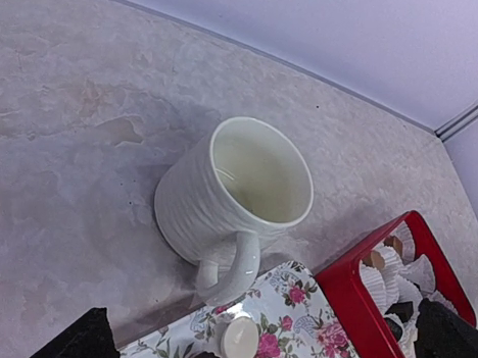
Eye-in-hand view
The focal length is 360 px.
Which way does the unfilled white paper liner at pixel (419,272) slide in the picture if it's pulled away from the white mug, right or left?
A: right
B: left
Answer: A
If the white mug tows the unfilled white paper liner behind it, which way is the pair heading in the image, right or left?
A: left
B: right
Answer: A
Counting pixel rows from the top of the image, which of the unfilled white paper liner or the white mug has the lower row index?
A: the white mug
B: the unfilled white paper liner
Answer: A
